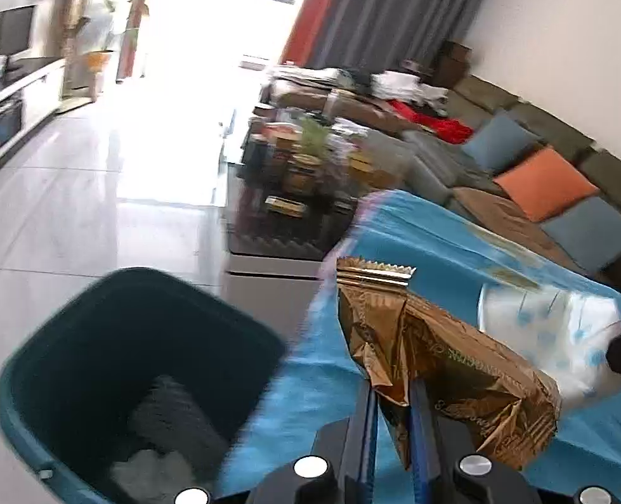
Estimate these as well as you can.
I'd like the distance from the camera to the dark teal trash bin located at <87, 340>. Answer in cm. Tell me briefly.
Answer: Somewhere near 24.8cm.
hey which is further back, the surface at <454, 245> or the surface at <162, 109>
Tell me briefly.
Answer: It's the surface at <162, 109>.
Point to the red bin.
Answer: I don't see a red bin.
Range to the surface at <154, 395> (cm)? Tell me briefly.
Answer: Looks like 33.2cm.
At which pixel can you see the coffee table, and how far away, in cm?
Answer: <275, 236>, 94.7cm
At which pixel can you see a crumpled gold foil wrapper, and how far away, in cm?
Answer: <436, 366>, 11.4cm
